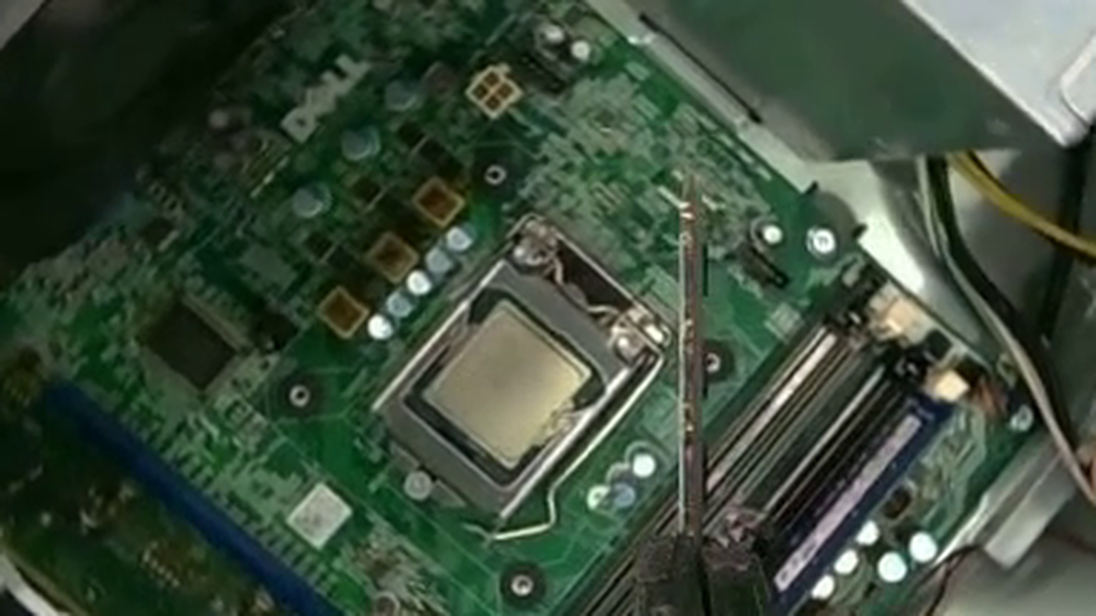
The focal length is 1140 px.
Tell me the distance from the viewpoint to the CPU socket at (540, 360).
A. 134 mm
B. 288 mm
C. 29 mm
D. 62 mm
B
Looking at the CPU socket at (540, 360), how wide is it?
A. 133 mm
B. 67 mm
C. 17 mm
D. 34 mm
B
